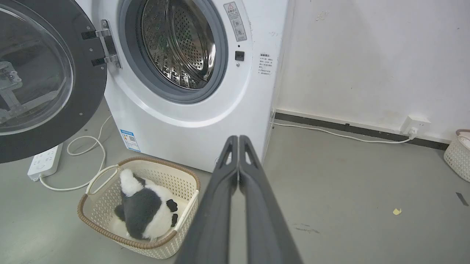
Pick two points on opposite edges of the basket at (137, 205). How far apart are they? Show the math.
Actual span ~ 26.0 cm
Endpoints: (120, 244), (158, 160)
Span in pixels = sqrt((158 - 120)**2 + (244 - 160)**2) = 92 px
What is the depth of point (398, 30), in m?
0.703
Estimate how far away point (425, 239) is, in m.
0.545
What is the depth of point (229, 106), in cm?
53.1
